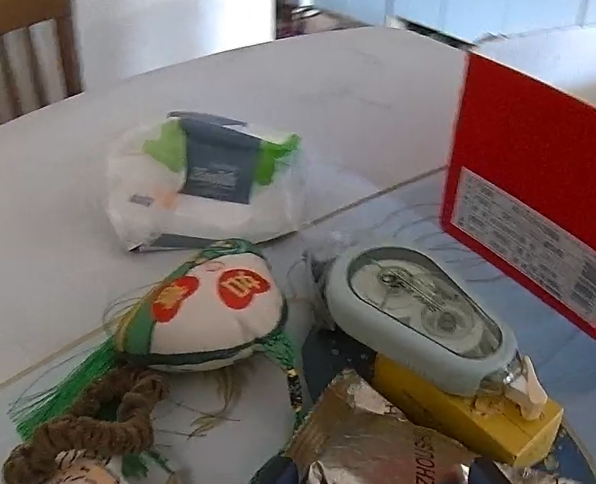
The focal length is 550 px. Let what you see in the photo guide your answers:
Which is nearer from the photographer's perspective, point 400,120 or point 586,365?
point 586,365

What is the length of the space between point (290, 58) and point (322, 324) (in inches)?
13.67

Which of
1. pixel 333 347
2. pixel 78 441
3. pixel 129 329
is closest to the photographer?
pixel 78 441

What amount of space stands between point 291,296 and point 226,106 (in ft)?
0.736

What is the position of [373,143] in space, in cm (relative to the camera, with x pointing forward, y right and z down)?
(38.6, 5.2, -7.1)

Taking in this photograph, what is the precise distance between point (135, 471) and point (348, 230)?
0.572 ft

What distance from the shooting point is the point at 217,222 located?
0.295 m

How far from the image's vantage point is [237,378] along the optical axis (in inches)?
9.09

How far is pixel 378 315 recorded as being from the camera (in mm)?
195

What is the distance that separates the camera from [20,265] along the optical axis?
0.297 m

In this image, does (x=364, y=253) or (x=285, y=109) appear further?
(x=285, y=109)

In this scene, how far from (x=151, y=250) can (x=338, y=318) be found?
0.447ft

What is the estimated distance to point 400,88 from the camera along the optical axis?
0.464 m

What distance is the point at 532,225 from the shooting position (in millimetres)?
251

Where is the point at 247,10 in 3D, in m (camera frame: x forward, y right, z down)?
(1.275, -0.140, -0.576)

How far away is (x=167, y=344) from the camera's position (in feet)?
0.679

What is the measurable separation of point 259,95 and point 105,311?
25.2cm

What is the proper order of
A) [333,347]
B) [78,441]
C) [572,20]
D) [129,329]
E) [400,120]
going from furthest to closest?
[572,20] → [400,120] → [333,347] → [129,329] → [78,441]

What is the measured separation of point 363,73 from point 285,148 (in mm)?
230

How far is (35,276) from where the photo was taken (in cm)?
28.9

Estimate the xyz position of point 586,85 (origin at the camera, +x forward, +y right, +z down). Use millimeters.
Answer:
(338, 196, -119)

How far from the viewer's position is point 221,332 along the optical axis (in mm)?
206
